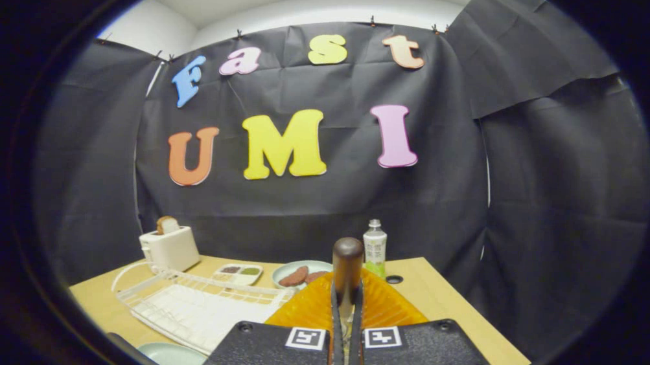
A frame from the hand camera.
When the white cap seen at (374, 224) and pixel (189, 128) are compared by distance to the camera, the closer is the white cap seen at (374, 224).
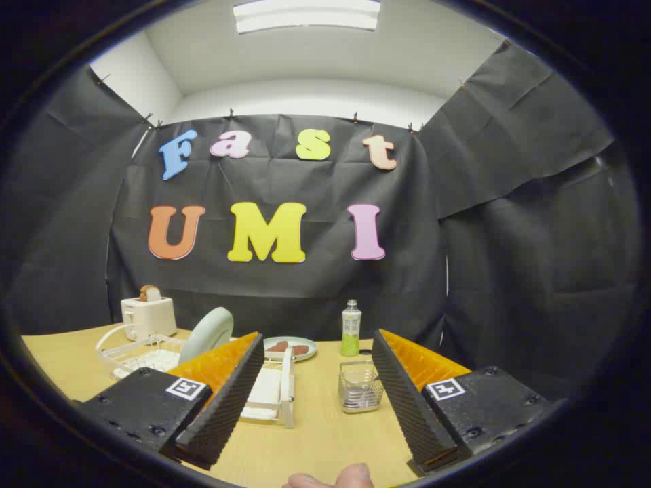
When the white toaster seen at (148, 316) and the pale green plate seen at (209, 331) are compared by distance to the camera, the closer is the pale green plate.
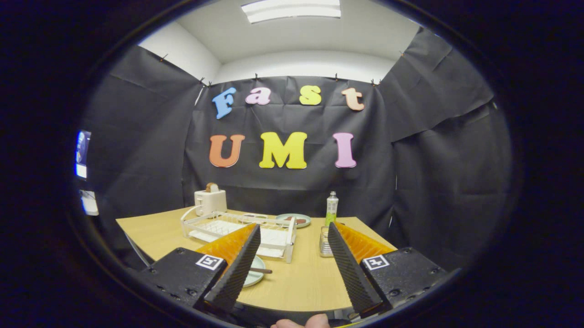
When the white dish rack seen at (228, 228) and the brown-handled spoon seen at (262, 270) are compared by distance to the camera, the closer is the brown-handled spoon.
